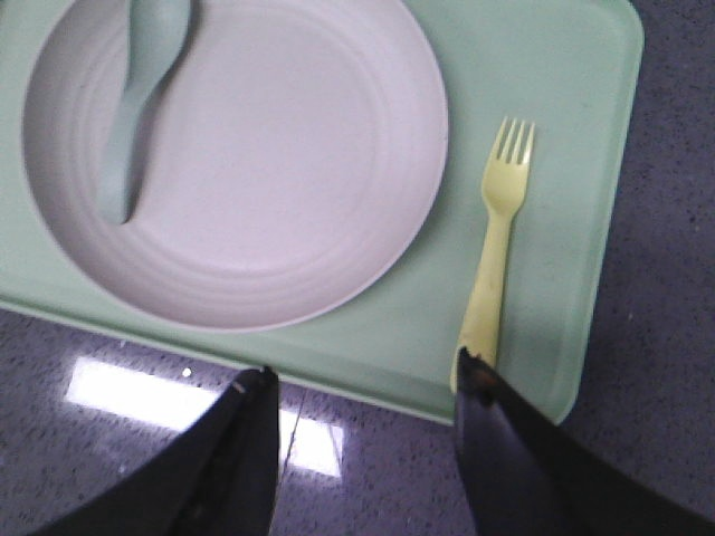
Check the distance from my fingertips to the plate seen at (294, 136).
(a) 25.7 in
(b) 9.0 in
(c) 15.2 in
(b) 9.0 in
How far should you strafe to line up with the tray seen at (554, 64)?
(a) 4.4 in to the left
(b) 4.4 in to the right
(b) 4.4 in to the right
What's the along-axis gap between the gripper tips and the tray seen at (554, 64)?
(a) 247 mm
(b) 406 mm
(a) 247 mm
